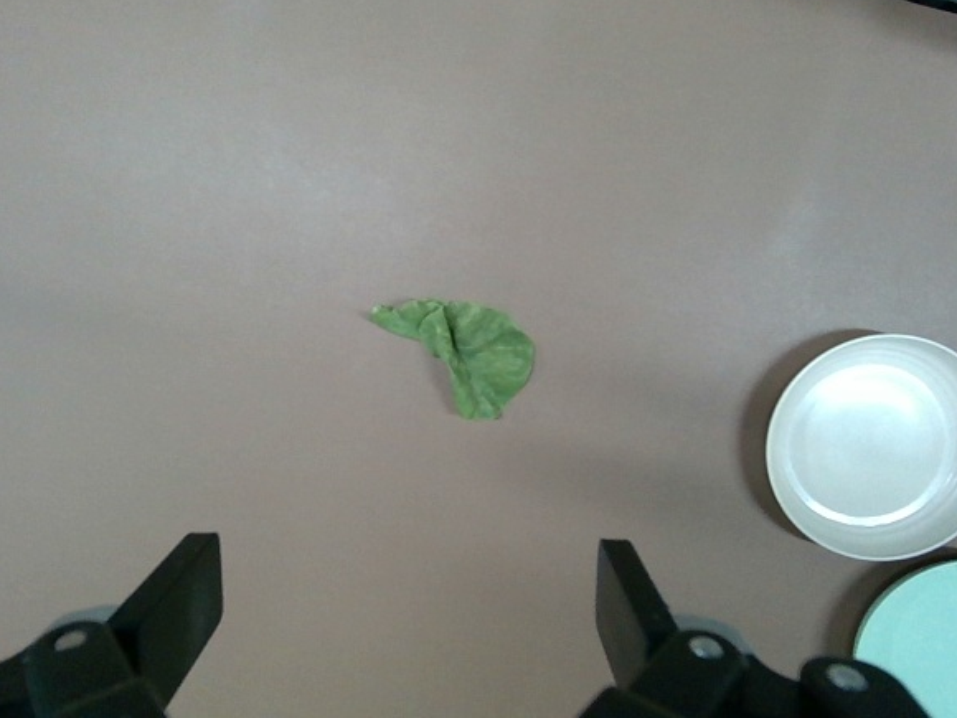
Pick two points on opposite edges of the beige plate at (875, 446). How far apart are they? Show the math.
Physical span ≈ 19.7 cm
Edges: (869, 335), (869, 560)
Apparent span = 560 - 335 = 225 px
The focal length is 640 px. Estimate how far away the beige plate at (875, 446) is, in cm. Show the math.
Distance from the camera = focal length · physical span / apparent span = 640 · 19.7 / 225 = 56.0 cm
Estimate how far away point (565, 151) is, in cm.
55.9
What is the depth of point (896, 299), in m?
0.557
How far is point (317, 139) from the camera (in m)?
0.567
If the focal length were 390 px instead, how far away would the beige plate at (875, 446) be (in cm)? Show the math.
Distance from the camera = focal length · physical span / apparent span = 390 · 19.7 / 225 = 34.1 cm
